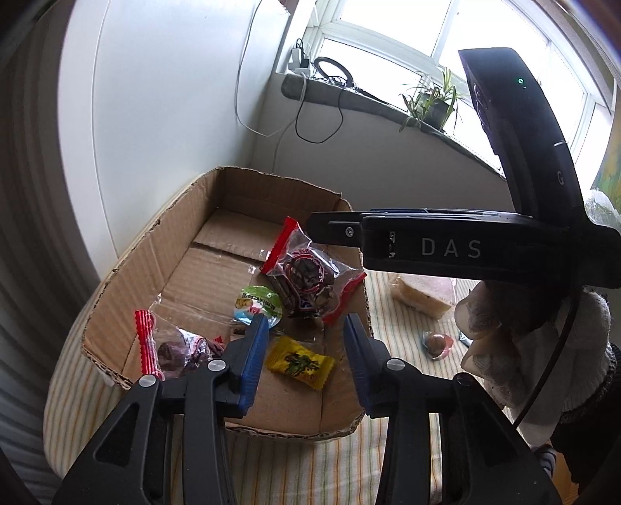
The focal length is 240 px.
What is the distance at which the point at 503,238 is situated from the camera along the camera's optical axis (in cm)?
5.9

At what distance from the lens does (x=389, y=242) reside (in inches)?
3.17

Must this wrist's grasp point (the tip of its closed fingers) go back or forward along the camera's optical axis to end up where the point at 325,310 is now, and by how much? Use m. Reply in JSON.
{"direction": "forward", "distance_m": 0.070}

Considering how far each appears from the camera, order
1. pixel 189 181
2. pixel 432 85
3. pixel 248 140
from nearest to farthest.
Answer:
pixel 189 181, pixel 248 140, pixel 432 85

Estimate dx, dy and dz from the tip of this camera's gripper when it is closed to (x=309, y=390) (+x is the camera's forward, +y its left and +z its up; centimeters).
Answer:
(3.2, -0.3, -6.6)

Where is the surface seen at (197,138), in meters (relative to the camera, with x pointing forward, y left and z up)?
(0.325, 0.176, 0.195)

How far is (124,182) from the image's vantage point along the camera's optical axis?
0.618ft

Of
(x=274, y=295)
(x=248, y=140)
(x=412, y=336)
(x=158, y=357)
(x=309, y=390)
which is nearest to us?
(x=158, y=357)

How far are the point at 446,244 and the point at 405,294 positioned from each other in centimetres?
21.0

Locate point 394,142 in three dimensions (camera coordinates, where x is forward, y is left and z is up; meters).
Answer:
(0.656, -0.281, 0.365)

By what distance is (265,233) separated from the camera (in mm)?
289

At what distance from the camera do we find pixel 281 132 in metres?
0.67

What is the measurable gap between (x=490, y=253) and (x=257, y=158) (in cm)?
77.1

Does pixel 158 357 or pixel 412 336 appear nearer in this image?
pixel 158 357

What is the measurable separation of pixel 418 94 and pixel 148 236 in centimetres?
85.2

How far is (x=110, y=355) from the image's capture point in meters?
0.11

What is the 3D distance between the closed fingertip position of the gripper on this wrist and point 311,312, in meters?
0.07

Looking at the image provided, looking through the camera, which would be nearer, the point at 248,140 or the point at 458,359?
the point at 458,359

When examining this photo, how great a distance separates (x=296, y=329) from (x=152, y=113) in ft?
0.90

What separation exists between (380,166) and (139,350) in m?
0.77

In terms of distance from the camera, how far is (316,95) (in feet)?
1.94

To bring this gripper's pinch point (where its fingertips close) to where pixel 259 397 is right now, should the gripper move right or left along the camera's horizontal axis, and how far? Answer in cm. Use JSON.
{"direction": "left", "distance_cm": 3.3}

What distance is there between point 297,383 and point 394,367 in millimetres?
114

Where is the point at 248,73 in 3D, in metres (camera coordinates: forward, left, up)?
(0.399, 0.127, 0.405)

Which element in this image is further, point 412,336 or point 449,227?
point 412,336

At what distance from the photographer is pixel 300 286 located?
20.0cm

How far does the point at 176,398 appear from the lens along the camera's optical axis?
0.06m
